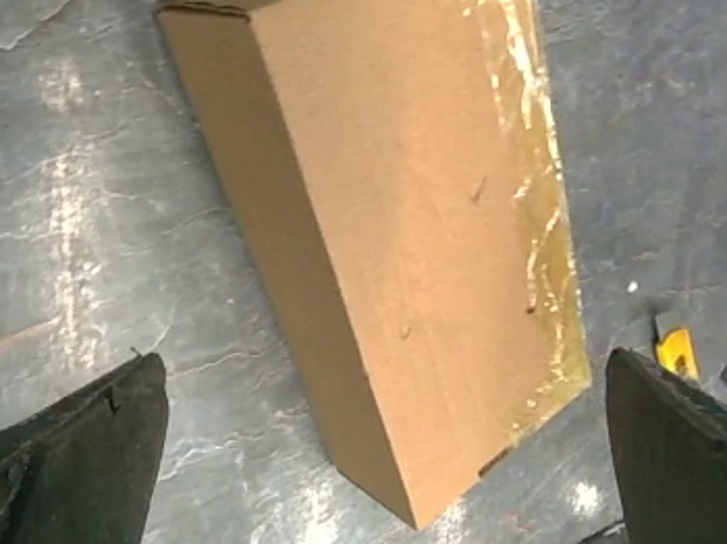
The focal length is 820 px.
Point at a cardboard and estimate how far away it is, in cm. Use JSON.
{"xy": [362, 71], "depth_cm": 20.9}
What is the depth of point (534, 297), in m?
0.28
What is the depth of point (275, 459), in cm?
29.5
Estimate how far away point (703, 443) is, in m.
0.10
